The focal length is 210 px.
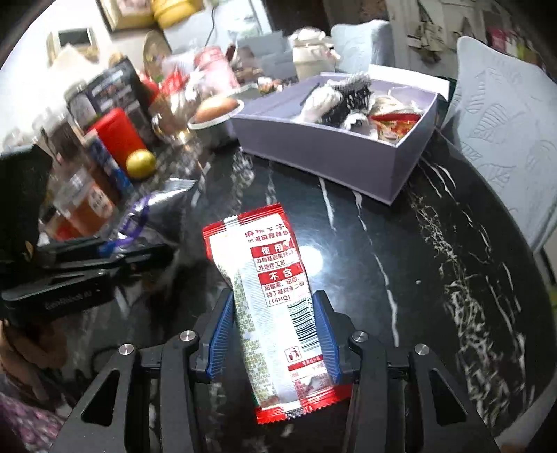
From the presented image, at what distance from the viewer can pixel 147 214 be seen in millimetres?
141

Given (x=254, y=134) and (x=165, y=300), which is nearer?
(x=165, y=300)

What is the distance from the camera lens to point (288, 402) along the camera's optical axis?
84mm

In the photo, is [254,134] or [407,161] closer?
[407,161]

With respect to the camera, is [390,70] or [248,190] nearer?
[248,190]

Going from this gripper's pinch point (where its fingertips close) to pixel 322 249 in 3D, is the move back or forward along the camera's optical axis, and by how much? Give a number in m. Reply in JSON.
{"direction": "forward", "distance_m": 0.033}

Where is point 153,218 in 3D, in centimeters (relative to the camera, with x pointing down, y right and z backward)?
(-1.5, -9.2, -14.4)

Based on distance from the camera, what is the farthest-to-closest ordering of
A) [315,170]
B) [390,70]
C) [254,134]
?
[390,70] → [254,134] → [315,170]

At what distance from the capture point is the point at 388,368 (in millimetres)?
61

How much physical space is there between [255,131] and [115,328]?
272mm

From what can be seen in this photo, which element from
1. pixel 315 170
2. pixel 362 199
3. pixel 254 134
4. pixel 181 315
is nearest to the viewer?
pixel 181 315

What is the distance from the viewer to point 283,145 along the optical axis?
0.218m

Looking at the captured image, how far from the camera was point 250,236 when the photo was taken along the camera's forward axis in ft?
0.441

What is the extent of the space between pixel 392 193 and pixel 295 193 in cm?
9.3

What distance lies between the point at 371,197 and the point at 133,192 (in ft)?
1.252

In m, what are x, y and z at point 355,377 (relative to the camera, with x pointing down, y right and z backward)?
(0.049, 0.028, -0.060)

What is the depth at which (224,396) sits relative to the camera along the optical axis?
0.363 ft

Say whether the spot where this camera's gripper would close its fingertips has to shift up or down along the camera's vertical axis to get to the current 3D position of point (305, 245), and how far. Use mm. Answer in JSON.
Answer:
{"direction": "up", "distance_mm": 31}

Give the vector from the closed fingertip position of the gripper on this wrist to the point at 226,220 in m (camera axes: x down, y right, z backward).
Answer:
(-0.048, -0.034, -0.014)

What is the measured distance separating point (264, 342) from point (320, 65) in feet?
1.766

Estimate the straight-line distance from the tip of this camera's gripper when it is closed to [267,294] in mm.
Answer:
17

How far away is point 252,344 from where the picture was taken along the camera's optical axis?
0.330 feet

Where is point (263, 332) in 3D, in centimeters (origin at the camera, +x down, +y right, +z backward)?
(4.9, -0.6, -10.4)

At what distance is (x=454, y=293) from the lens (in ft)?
0.354

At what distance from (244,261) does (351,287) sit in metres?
0.074

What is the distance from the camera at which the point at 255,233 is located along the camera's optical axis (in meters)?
0.136

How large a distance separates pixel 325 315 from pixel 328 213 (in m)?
0.110
